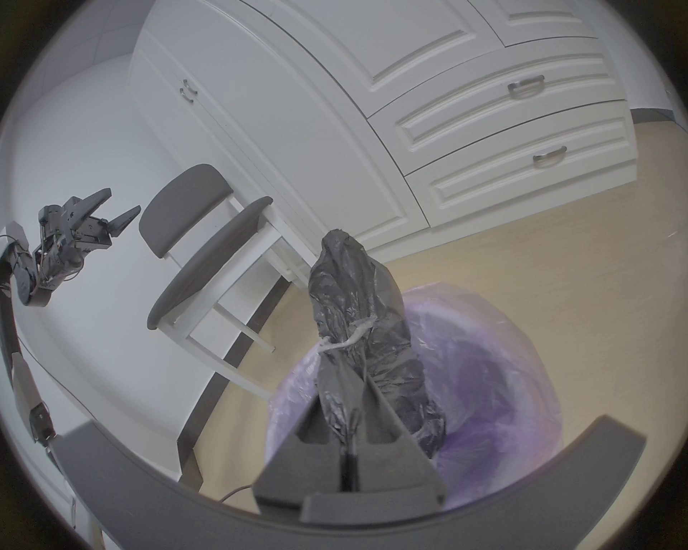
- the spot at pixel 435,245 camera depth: 59.0 cm
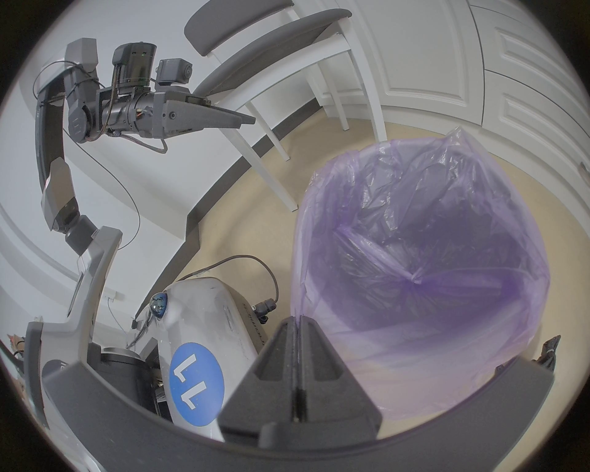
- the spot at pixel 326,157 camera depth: 62.8 cm
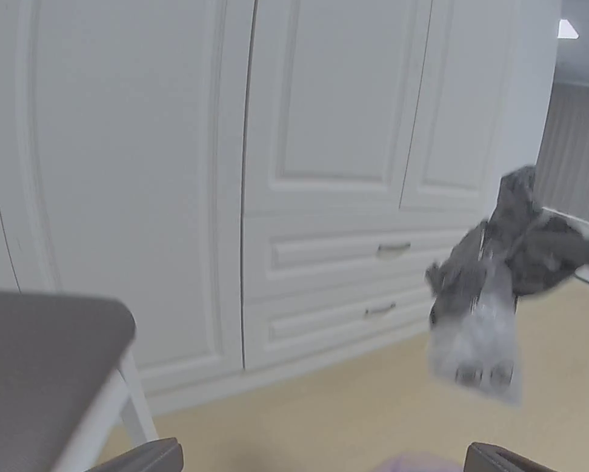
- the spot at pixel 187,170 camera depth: 51.3 cm
